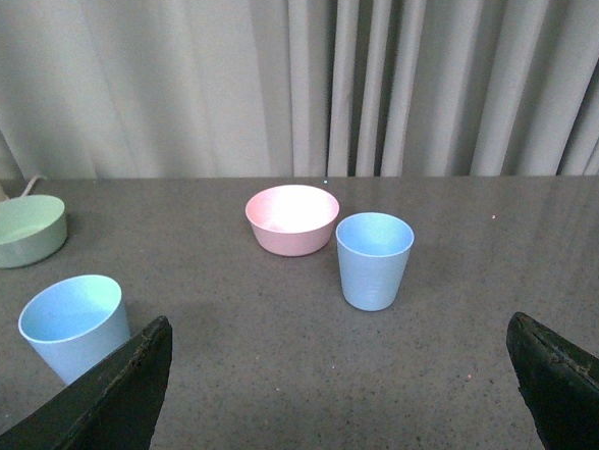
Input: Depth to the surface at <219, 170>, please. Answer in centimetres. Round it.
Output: About 72 centimetres.
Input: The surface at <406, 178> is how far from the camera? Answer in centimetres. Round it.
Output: About 68 centimetres.
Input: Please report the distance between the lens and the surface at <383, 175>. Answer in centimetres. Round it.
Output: About 70 centimetres.
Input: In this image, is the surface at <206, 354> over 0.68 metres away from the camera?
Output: No.
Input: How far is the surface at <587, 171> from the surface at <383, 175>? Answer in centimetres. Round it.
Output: About 34 centimetres.
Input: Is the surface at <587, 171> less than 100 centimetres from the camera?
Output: Yes.
